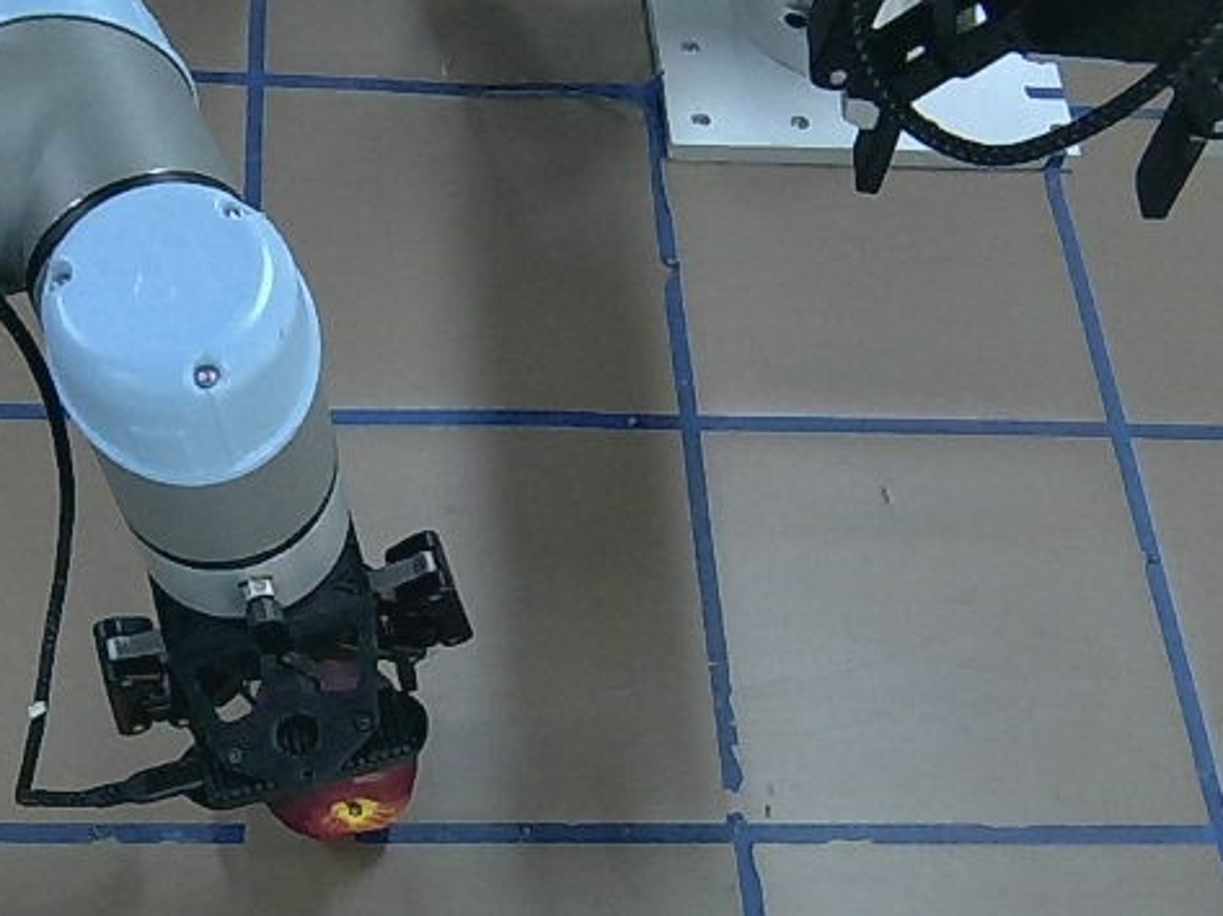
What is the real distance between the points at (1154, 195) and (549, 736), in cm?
40.6
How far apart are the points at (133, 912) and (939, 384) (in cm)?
52.7
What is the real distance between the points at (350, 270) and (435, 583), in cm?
37.1
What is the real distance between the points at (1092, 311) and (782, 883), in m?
0.411
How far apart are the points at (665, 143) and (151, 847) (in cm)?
53.0
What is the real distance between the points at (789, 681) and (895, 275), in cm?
28.0
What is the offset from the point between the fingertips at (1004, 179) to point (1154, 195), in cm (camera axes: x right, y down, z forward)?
4.3, 0.8, -1.5
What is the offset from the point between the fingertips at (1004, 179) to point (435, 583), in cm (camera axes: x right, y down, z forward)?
-18.2, 13.3, 11.4
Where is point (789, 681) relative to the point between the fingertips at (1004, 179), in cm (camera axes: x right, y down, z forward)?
0.2, 18.4, 31.9
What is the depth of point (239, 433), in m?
0.520
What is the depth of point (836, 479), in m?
0.968
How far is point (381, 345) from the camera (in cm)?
99.8
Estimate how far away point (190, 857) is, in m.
0.842
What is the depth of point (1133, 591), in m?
0.943
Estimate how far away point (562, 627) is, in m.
0.912
